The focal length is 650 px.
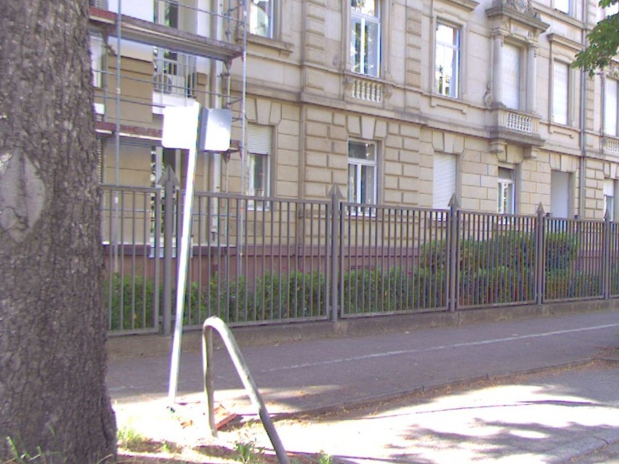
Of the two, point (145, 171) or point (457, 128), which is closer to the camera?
point (145, 171)

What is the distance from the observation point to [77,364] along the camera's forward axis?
7415mm

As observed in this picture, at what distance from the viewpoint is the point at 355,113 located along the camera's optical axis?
17.2 m

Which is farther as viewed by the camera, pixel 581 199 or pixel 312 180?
pixel 581 199

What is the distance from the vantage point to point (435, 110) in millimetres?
19041

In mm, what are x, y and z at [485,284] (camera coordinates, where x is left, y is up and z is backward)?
(-3385, -979, -12207)

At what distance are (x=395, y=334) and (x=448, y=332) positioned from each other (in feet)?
2.91

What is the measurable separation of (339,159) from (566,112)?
1082 cm

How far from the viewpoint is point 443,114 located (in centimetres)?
1922

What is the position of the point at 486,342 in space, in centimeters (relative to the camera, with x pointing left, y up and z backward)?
(-253, -152, -906)

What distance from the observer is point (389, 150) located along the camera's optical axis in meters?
17.8

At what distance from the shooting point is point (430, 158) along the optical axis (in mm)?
18909

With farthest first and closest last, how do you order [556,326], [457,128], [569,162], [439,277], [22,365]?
1. [569,162]
2. [457,128]
3. [439,277]
4. [556,326]
5. [22,365]

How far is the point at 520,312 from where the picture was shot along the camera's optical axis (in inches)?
474

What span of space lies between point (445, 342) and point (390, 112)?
9763mm

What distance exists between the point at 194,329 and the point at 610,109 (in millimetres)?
21368

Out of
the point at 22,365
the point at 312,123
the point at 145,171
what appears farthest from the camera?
the point at 312,123

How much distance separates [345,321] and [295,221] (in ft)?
22.6

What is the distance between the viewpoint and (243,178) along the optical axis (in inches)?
564

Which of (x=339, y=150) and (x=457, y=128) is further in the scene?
(x=457, y=128)

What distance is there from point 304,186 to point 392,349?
8.42 m

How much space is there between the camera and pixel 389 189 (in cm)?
1780

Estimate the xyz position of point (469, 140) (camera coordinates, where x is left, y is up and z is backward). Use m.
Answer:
(-4.95, 2.73, -19.81)
